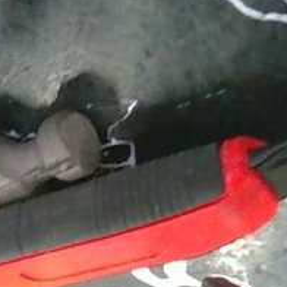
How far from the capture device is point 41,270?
0.170 m

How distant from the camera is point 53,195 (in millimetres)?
168

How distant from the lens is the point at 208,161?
0.494 feet

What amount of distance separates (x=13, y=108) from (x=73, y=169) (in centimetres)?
2.5

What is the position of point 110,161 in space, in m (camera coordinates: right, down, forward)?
(-0.010, 0.005, 0.178)

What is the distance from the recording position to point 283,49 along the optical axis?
0.150 metres

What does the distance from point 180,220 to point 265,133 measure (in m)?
0.032

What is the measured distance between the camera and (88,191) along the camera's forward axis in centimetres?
16.2

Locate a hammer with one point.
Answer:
(9, 166)

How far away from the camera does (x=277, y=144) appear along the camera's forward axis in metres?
0.150

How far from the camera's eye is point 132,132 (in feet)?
0.561

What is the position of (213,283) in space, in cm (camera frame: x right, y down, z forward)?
(1.5, 3.1, 14.3)

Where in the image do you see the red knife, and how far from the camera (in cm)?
(82,233), 16.0 cm

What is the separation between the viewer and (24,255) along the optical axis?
167 millimetres

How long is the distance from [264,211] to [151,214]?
26mm
